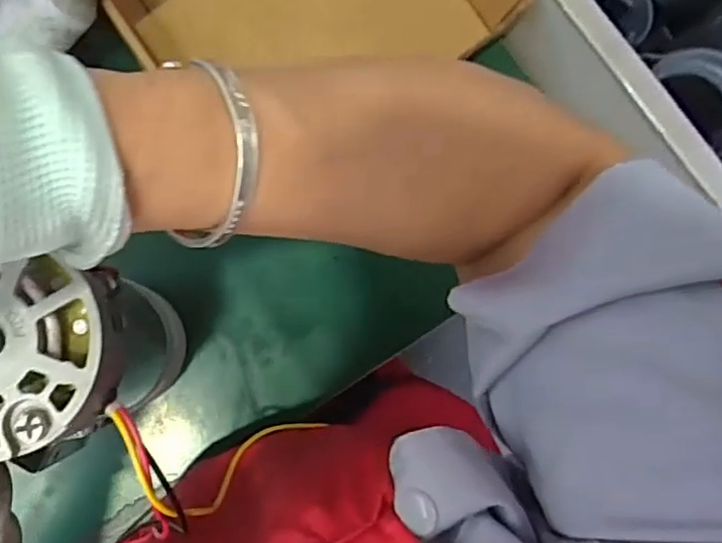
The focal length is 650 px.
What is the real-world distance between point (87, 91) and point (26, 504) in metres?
0.392

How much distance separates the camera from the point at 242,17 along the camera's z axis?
0.479 meters

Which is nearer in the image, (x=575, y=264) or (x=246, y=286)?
(x=575, y=264)

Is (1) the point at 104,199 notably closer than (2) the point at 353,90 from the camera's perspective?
Yes

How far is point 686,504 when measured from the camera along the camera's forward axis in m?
0.192

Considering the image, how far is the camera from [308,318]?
465 mm

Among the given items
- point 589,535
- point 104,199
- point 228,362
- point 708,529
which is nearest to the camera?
point 104,199

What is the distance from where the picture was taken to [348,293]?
0.466 meters

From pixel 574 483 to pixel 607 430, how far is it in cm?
2.0

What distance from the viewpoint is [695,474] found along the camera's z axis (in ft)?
0.635

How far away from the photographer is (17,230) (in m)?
0.125

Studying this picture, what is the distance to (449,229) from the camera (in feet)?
0.770

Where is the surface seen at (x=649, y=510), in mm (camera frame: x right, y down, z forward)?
(76, 66, 196)

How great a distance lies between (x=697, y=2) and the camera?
0.672 metres

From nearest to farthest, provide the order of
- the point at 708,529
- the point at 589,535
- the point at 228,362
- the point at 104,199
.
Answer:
the point at 104,199 < the point at 708,529 < the point at 589,535 < the point at 228,362

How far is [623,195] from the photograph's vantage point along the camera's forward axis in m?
0.233

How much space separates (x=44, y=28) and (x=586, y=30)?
348 millimetres

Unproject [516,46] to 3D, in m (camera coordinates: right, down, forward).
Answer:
(0.106, -0.163, 0.506)

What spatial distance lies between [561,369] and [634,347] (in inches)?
0.87

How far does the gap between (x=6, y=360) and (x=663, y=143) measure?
1.374ft

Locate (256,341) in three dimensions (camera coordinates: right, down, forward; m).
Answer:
(-0.079, 0.051, 0.462)

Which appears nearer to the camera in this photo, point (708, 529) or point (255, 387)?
point (708, 529)

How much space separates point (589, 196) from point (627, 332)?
4.8 cm
